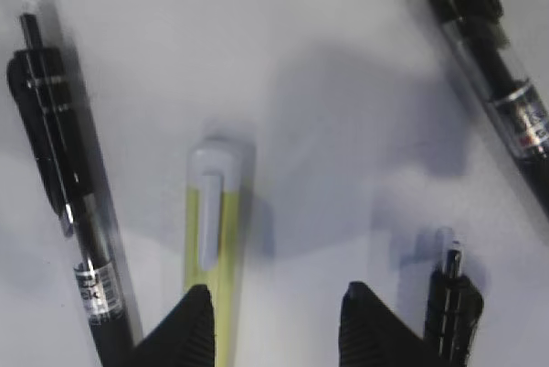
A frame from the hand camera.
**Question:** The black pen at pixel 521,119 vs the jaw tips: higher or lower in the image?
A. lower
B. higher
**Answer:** B. higher

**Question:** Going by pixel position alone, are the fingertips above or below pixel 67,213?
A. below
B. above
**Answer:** A. below

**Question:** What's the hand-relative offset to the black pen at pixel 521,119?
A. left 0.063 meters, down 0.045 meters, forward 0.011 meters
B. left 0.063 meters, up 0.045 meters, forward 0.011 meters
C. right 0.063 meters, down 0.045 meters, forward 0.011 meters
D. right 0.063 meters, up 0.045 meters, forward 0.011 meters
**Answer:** D. right 0.063 meters, up 0.045 meters, forward 0.011 meters

